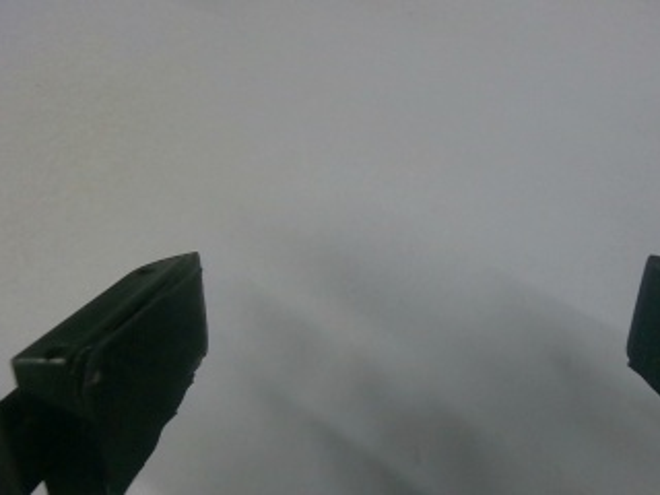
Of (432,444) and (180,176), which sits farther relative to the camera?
(180,176)

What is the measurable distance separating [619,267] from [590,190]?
37 mm

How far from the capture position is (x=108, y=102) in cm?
23.0

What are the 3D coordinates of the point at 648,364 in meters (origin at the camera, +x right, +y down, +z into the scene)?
(0.061, 0.022, 0.080)

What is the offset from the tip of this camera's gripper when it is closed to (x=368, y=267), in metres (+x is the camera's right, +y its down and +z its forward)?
(-0.005, -0.001, 0.052)

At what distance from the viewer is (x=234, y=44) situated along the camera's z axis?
25.3cm

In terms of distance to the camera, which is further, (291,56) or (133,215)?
(291,56)

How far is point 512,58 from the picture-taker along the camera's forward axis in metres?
0.23

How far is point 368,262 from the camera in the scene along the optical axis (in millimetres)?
164

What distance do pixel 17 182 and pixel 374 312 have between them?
0.16 m

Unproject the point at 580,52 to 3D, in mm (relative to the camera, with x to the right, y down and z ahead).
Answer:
(135, -105, 228)

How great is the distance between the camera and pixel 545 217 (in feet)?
0.55

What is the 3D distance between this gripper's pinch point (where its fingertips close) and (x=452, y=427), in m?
0.05

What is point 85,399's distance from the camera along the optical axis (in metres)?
0.06

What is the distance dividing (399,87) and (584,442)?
0.17m

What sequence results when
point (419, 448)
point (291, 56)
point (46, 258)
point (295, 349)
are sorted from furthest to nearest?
1. point (291, 56)
2. point (46, 258)
3. point (295, 349)
4. point (419, 448)

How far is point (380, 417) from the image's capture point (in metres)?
0.13

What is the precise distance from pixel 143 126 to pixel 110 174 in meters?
0.03

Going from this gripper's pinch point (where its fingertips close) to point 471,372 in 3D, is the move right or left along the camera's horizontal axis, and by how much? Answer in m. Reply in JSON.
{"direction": "right", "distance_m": 0.026}

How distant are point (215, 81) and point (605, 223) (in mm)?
194

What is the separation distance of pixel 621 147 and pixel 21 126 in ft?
0.91

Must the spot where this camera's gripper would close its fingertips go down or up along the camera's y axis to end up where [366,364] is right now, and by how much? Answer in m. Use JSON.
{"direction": "down", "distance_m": 0.029}

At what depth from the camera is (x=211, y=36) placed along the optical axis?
0.850 ft

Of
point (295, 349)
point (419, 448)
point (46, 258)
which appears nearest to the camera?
point (419, 448)

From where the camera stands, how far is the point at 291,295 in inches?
6.27

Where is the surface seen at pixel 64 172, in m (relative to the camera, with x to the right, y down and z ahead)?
(-0.114, -0.033, 0.204)

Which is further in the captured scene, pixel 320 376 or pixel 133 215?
pixel 133 215
